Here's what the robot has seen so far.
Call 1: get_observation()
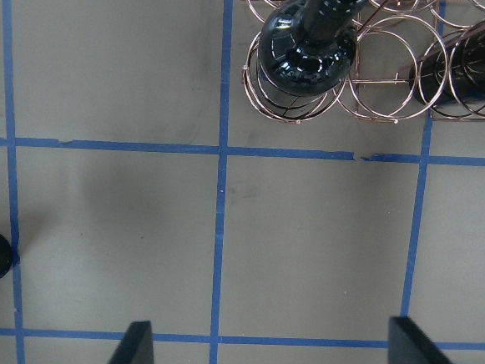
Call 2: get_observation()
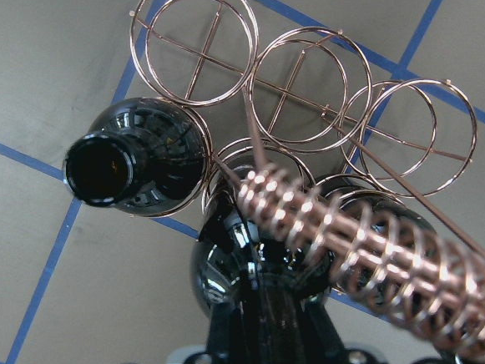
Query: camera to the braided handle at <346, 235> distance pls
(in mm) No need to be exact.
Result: Close to 131 millimetres.
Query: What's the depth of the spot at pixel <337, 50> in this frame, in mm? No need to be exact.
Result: It's roughly 372 millimetres from the lens.
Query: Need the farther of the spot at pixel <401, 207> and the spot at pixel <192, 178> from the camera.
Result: That's the spot at pixel <401, 207>.
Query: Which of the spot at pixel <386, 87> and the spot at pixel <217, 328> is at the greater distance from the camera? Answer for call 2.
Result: My answer is the spot at pixel <386, 87>.
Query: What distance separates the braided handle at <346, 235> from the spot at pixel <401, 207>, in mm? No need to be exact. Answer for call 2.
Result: That's roughly 152 millimetres.
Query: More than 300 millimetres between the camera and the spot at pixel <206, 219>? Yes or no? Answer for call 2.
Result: no
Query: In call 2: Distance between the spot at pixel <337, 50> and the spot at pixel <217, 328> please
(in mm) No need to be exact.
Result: Best guess: 313 millimetres.
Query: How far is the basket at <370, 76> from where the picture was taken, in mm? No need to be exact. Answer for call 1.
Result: It's 437 millimetres away.
